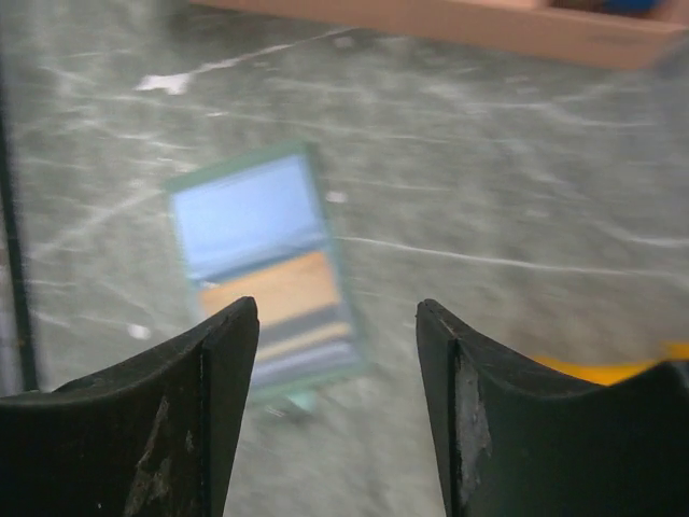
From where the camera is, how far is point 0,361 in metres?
0.295

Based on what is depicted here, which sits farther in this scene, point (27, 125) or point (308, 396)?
point (27, 125)

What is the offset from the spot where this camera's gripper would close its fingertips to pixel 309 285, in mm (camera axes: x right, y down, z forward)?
(-24, 2, 116)

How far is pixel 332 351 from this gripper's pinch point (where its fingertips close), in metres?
0.119

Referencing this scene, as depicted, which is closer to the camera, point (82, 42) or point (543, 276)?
point (543, 276)

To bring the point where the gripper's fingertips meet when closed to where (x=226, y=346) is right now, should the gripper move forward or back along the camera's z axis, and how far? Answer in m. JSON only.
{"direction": "back", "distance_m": 0.036}

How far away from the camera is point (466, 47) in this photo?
29.1cm

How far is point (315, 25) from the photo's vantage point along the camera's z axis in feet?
0.987

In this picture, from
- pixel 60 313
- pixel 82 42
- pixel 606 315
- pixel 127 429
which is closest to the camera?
pixel 127 429

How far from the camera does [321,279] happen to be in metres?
0.267

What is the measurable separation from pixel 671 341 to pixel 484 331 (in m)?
0.114

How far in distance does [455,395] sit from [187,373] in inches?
2.25

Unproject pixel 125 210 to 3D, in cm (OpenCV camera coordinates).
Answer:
(-15.9, -3.1, 29.4)

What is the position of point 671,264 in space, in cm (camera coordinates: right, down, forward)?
(20.1, 0.6, 26.4)

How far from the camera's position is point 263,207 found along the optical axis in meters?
0.281

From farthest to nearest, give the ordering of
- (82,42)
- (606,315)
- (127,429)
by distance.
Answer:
(82,42), (606,315), (127,429)

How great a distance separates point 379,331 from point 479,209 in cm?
10.3

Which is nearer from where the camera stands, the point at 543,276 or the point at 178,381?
the point at 178,381

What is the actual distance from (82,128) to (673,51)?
1.359 feet

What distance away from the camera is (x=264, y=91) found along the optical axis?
29.8 cm

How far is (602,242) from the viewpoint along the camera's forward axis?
269 mm

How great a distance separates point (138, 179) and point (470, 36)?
9.81 inches

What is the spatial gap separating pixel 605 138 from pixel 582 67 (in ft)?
0.170

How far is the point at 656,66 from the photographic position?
0.921 feet

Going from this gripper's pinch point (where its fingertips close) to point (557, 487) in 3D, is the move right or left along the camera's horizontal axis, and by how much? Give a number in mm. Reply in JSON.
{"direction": "right", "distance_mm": 30}

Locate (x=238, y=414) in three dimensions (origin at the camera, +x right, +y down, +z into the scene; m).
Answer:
(-0.033, 0.046, 0.123)

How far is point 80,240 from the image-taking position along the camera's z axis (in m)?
0.294
